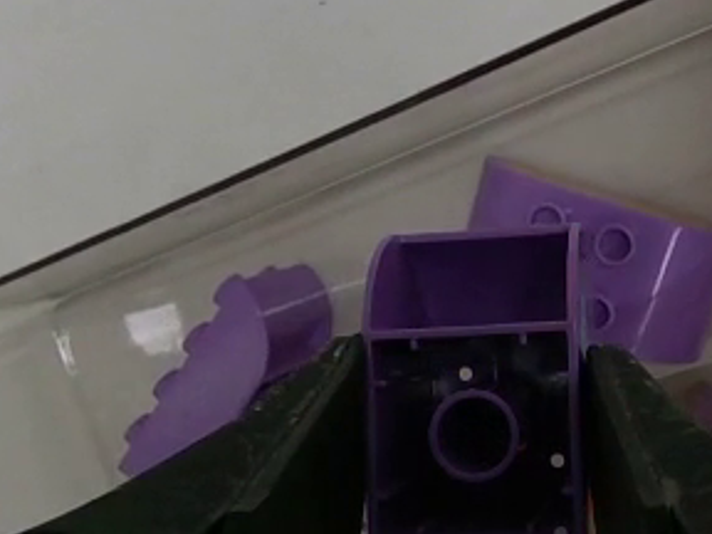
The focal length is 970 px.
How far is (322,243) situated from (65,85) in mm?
93

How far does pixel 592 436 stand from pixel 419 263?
44 millimetres

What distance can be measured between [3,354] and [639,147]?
7.91 inches

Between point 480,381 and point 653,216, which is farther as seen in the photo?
point 653,216

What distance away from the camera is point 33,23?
0.297m

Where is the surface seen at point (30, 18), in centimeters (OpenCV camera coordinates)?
(-9.3, -7.2, 29.7)

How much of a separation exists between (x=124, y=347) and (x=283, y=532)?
213 millimetres

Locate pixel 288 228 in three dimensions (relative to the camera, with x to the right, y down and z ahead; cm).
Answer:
(-1.8, -1.0, 26.7)

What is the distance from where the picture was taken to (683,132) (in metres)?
0.217

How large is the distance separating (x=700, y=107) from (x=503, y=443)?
0.374ft

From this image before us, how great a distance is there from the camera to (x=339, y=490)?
0.119 metres

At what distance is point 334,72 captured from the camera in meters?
0.256

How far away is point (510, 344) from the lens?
0.459ft

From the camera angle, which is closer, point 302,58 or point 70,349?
point 302,58

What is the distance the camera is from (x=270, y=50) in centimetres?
26.3

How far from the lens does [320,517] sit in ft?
0.355

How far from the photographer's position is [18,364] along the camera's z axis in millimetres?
316

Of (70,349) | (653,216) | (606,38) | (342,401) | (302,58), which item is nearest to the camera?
(342,401)

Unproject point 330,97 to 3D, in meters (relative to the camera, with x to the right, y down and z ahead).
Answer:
(-0.006, -0.044, 0.257)

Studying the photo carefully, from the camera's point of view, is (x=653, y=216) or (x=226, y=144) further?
(x=226, y=144)

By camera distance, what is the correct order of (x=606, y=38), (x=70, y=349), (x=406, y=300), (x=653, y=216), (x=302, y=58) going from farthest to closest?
(x=70, y=349) > (x=302, y=58) > (x=606, y=38) > (x=653, y=216) > (x=406, y=300)

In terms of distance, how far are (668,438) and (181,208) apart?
0.156 m

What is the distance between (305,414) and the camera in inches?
4.46
